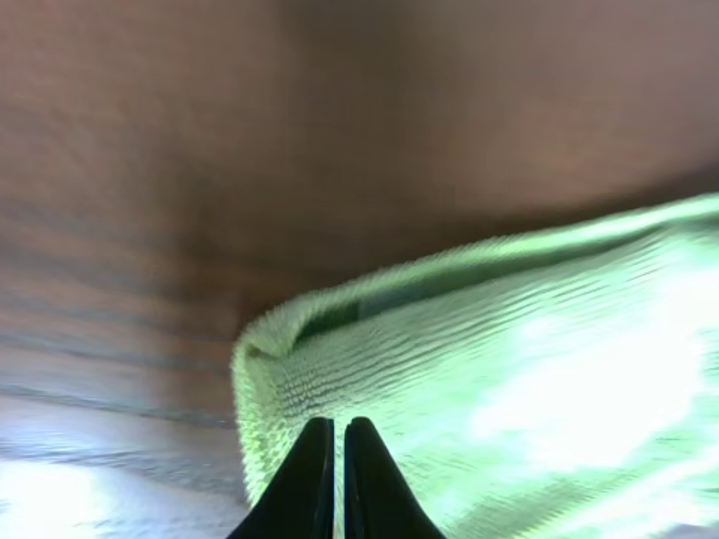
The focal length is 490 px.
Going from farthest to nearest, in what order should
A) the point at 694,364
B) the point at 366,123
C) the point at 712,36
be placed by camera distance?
the point at 712,36, the point at 694,364, the point at 366,123

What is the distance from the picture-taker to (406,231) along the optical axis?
6.10 inches

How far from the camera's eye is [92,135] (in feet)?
0.413

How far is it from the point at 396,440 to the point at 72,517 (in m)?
0.091

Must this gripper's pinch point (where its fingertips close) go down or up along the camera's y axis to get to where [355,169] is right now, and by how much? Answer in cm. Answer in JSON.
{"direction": "up", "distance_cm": 6.4}

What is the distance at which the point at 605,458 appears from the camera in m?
0.165

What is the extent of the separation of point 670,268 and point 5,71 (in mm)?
205

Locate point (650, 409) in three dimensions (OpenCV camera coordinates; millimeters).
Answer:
(98, 47, 168)

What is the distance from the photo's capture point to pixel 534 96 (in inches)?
6.68

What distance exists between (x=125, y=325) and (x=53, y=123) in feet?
0.185

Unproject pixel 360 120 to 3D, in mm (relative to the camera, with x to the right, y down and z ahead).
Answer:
(0, -46, 150)

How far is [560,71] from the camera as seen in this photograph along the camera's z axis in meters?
0.173

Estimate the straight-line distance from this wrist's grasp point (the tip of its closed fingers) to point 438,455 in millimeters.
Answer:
69

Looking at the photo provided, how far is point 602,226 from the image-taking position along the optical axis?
0.168m

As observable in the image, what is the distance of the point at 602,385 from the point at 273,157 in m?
0.128

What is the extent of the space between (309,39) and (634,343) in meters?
0.142

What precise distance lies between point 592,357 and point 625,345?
0.043 feet

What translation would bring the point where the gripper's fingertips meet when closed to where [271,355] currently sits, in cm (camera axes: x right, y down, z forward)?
(-1.9, -1.0, 4.1)

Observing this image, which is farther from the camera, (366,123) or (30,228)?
(366,123)

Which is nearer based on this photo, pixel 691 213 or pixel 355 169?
pixel 355 169

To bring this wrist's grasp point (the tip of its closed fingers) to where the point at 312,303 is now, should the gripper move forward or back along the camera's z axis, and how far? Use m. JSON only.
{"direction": "forward", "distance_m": 0.048}

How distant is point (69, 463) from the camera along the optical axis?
0.410 feet

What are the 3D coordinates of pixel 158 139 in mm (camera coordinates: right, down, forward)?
(-56, -36, 131)

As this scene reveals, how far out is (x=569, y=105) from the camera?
174 millimetres

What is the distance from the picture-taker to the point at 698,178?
0.194 metres

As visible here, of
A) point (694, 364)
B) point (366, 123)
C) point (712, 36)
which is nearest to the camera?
point (366, 123)

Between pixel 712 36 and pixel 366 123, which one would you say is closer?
pixel 366 123
